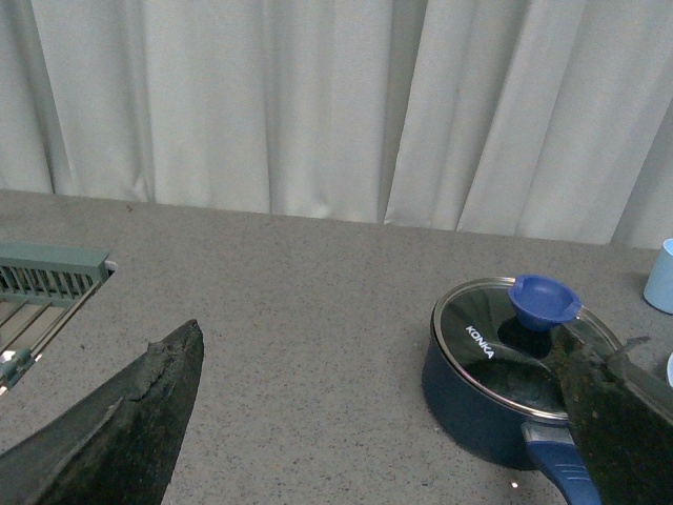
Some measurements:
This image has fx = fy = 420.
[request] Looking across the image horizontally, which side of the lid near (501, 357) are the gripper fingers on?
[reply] left
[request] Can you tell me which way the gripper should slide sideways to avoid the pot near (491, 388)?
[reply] left
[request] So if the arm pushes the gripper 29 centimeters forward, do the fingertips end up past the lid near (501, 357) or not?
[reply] yes
